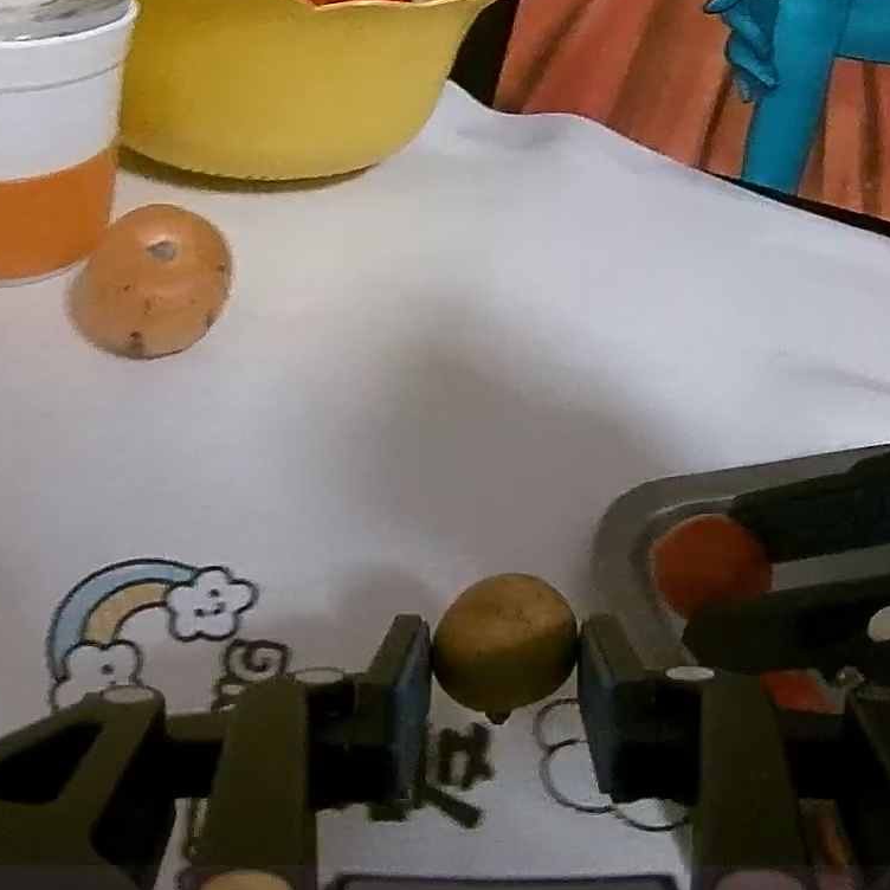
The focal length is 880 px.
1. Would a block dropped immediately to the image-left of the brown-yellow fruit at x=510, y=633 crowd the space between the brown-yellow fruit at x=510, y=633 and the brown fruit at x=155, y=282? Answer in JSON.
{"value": "yes"}
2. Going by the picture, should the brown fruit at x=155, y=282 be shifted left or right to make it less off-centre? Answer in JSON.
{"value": "right"}
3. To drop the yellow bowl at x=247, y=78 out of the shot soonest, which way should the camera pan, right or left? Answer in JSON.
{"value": "right"}
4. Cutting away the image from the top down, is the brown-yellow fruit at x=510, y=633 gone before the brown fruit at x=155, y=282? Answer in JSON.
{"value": "no"}
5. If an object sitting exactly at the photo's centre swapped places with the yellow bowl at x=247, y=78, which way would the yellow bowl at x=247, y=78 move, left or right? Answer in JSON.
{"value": "right"}
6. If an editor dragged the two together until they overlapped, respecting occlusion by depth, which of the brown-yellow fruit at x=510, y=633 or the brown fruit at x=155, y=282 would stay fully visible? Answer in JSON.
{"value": "the brown-yellow fruit"}
